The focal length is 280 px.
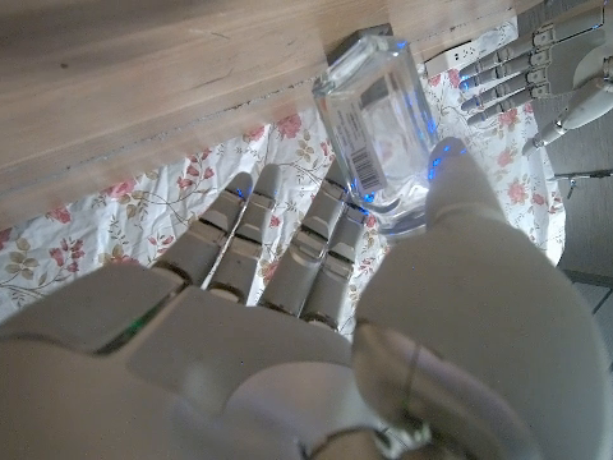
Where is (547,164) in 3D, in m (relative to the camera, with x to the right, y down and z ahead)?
(0.831, -0.209, 0.975)

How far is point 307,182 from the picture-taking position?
0.70m

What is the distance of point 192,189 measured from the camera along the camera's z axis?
60.7 centimetres

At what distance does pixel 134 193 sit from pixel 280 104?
0.33 meters

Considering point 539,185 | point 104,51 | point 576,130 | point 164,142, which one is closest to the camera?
point 104,51

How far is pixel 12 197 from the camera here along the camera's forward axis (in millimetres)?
324

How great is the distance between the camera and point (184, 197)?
1.978 feet

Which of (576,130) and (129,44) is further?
(576,130)

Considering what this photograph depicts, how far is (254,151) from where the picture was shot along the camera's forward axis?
0.65 meters

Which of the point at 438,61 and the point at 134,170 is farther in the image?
the point at 438,61

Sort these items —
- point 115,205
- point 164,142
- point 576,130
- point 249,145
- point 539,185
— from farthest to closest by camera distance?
1. point 576,130
2. point 539,185
3. point 249,145
4. point 115,205
5. point 164,142

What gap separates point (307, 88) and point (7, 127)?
0.36 meters

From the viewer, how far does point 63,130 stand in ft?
0.70

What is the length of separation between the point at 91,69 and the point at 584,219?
2.48 metres

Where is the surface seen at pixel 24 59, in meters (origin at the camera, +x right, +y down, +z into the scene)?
(-0.123, -0.068, 0.128)

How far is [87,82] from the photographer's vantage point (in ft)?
0.55

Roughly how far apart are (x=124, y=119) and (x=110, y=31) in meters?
0.13

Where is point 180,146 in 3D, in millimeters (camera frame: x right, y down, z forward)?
(-198, -122, 456)

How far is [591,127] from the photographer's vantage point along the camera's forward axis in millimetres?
1566

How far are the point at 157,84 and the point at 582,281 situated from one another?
266.8cm

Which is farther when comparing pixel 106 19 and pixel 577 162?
pixel 577 162

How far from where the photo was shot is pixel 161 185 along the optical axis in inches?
23.01

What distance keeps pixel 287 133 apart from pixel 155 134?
1.269ft
